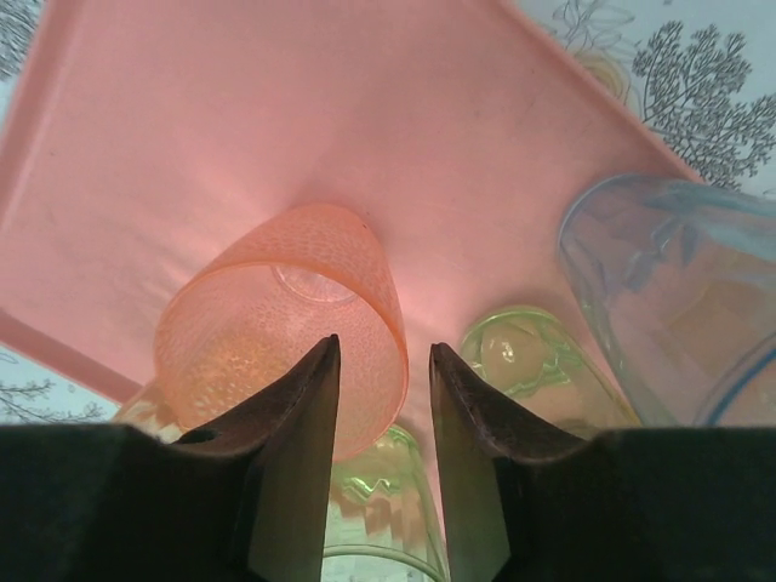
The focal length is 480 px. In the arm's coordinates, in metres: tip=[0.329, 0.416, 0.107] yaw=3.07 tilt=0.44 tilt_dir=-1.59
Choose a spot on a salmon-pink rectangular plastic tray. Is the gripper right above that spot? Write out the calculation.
Salmon-pink rectangular plastic tray: pixel (173, 121)
Spot straight below the gripper: (391, 250)
Error right in the picture ≈ -0.094 m
Error up in the picture ≈ 0.059 m
Picture right, in the arm's axes = (cos(yaw), sin(yaw)) = (cos(3.07), sin(3.07)) = (-0.997, 0.072)
Picture up, in the arm's axes = (-sin(yaw), cos(yaw)) = (-0.072, -0.997)
Move = error right × picture right + error up × picture up = -0.094 × (-0.997, 0.072) + 0.059 × (-0.072, -0.997) = (0.089, -0.066) m
Goal = tip + move = (0.329, 0.416) + (0.089, -0.066) = (0.418, 0.350) m
Distance to move = √(0.089² + (-0.066)²) = 0.111 m
Lined up (within 0.02 m)? 0.111 ≥ 0.02, so no
